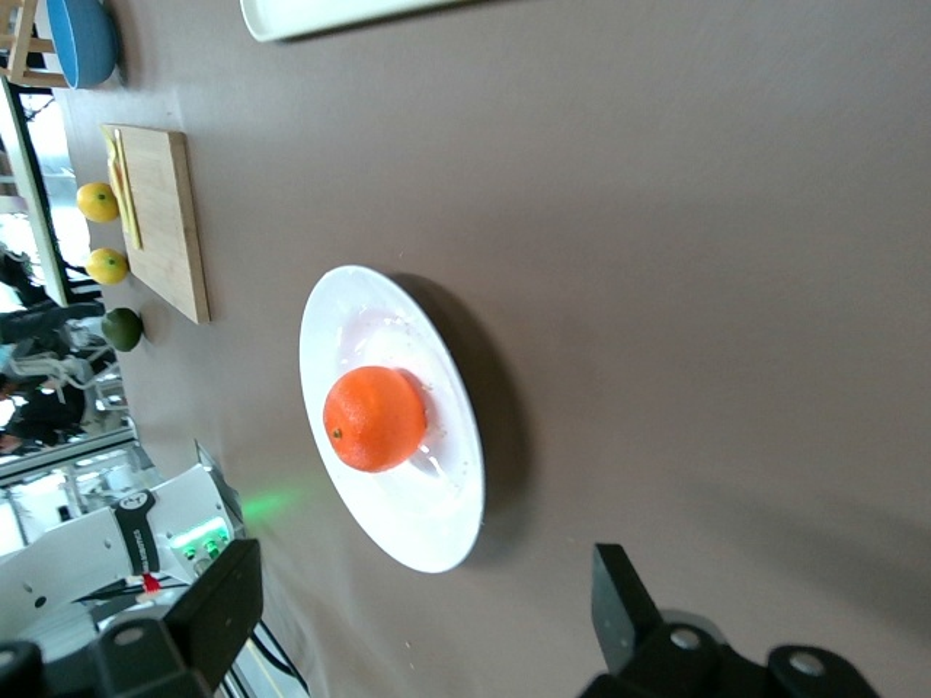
the orange at pixel (373, 407) forward separation from the jaw tips along the approach axis (inches) = 8
the plate at pixel (422, 508) distance along gripper axis (inches) = 10
the plate at pixel (422, 508) left or right of hand = left
